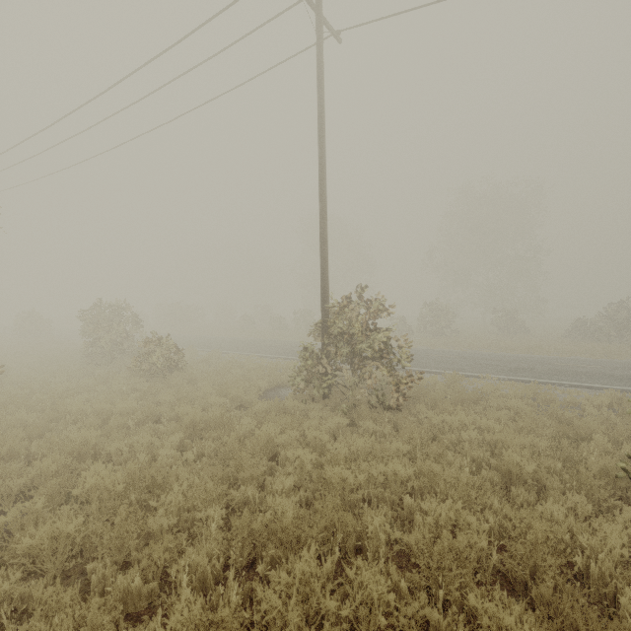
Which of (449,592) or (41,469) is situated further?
(41,469)

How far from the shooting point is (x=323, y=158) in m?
9.39

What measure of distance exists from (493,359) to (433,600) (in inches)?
597

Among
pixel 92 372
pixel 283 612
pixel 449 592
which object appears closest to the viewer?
pixel 283 612

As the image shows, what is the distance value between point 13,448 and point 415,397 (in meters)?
9.87

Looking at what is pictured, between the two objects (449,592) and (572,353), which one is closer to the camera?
(449,592)

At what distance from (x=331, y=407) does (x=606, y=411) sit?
7.49 meters

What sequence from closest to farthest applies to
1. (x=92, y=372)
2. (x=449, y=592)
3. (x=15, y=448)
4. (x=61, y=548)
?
(x=449, y=592) < (x=61, y=548) < (x=15, y=448) < (x=92, y=372)

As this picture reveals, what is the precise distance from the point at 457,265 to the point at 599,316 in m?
20.4

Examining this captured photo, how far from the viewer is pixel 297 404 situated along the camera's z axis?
28.7ft

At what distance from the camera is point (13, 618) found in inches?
132

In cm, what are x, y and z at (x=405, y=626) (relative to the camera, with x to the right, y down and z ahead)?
(84, 289, 293)

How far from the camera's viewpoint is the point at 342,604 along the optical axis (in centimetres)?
338

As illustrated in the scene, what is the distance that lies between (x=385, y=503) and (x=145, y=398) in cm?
817

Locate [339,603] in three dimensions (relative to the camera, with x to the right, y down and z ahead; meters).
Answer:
(0.24, 2.90, 3.17)

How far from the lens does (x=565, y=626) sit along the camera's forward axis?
108 inches

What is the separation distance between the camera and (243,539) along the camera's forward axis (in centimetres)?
397

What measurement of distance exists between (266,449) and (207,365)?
9.56 meters

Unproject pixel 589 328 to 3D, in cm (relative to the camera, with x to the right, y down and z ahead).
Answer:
(2172, 106, 2505)

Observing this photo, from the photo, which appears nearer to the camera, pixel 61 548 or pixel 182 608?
pixel 182 608

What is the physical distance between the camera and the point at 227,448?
6387 mm
